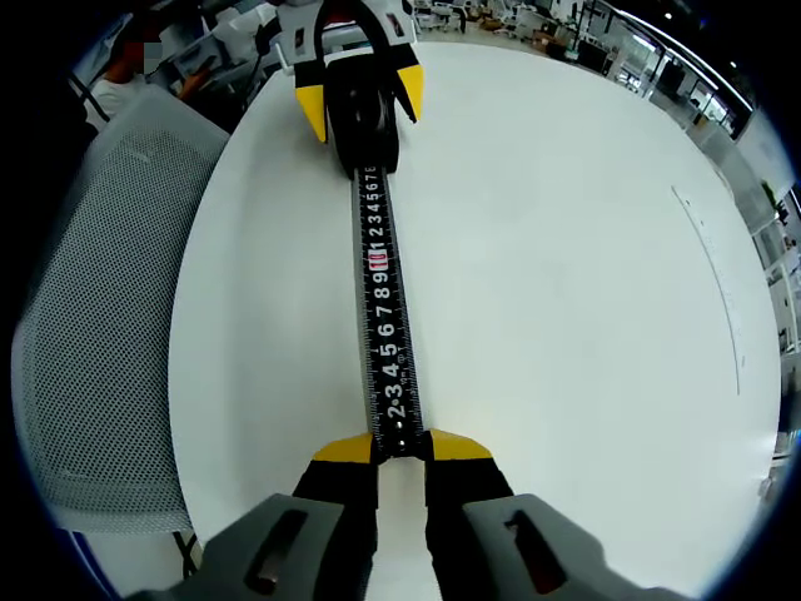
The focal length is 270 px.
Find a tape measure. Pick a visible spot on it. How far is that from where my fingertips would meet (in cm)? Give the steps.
Where the fingertips would meet: pixel (411, 430), depth ≈ 12.5 cm
Tape measure: pixel (391, 378), depth ≈ 12.1 cm
Forward = object depth − fingertip depth = 12.1 − 12.5 = -0.4 cm
Right of the fingertips ≈ -1.0 cm
Down from the fingertips ≈ -2.9 cm
Distance = √(forward² + right² + down²) = √((-0.4)² + (-1.0)² + (-2.9)²) = 3.1 cm
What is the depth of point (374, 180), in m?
0.163
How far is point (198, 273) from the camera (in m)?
0.164
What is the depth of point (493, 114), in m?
0.212
